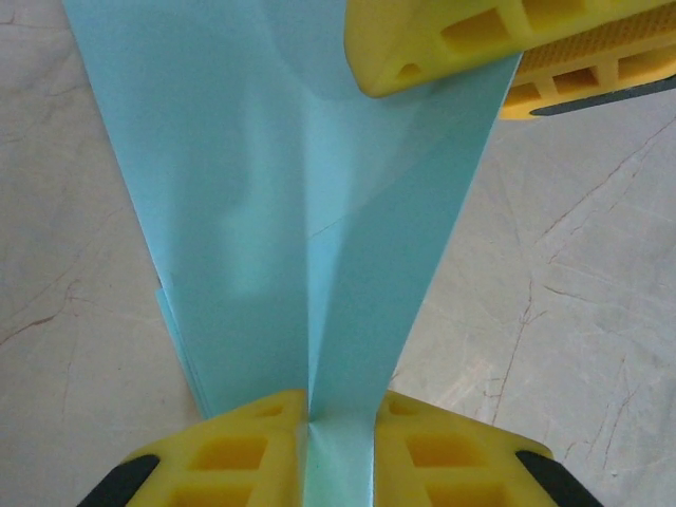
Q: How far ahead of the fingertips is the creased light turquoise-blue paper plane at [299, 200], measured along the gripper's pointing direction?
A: 34 mm
